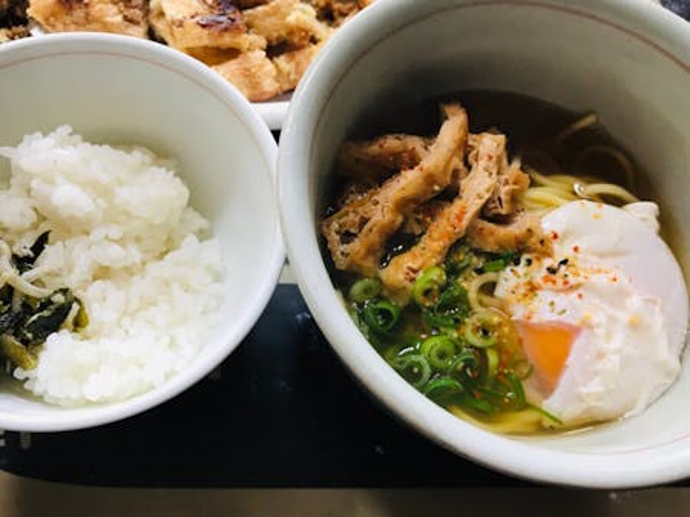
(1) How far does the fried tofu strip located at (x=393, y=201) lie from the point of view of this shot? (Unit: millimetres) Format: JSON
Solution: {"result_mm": 381}
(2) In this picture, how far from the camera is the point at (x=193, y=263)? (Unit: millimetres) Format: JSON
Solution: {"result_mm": 406}
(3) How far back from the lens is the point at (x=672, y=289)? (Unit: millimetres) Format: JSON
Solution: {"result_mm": 391}
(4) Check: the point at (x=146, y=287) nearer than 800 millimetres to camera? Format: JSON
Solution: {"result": true}
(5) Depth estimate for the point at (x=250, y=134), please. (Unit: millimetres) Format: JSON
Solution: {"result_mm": 396}
